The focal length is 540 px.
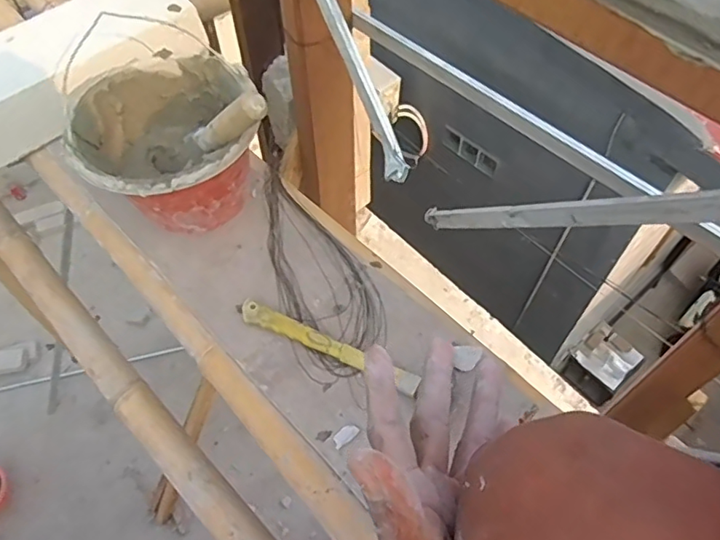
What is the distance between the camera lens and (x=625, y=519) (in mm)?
174

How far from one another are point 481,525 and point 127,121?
0.73 meters

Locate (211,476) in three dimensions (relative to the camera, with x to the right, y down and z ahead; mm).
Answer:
(-206, 286, 745)

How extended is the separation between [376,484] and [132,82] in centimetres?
70.7

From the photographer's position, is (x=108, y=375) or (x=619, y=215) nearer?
(x=619, y=215)

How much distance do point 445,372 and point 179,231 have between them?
0.54 m

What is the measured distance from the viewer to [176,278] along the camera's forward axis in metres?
0.73

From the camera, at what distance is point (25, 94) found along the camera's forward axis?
32.01 inches

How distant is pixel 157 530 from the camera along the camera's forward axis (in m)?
2.06

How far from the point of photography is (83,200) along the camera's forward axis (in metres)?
0.82

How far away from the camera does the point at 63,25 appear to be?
34.85 inches

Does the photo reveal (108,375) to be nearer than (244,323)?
No

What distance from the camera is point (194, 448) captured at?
30.45 inches

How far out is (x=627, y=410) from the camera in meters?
0.81

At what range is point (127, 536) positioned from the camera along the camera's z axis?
6.661 ft

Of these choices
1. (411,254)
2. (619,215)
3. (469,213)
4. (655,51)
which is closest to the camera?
(655,51)

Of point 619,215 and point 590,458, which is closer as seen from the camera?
point 590,458

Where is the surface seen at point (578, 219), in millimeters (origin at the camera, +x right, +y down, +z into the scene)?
(273, -63, 672)

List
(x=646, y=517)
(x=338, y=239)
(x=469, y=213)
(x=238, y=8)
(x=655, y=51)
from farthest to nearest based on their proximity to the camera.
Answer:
(x=238, y=8), (x=469, y=213), (x=338, y=239), (x=655, y=51), (x=646, y=517)

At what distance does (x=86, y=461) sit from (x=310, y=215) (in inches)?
74.10

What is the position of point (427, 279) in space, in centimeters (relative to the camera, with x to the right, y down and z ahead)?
(34.1, 4.6, 270.8)

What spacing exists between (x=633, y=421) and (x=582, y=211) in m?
0.37

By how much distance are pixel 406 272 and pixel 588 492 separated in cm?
257.6
